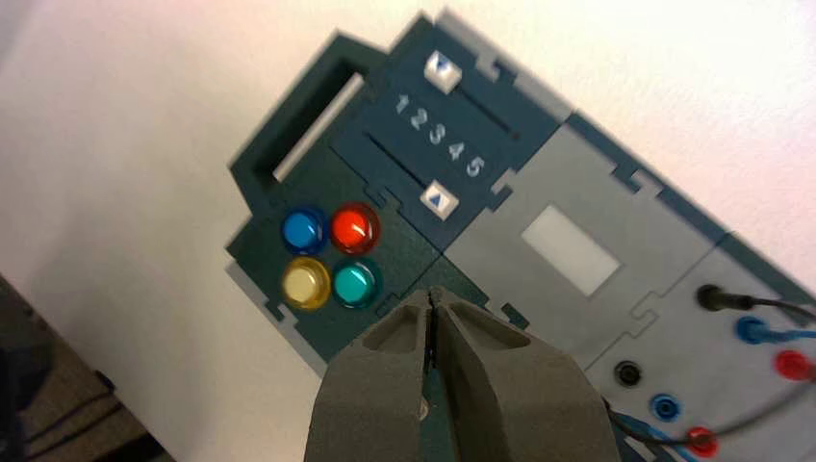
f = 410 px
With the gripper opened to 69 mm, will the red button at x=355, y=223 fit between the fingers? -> Yes.
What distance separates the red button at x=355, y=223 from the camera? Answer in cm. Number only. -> 24.4
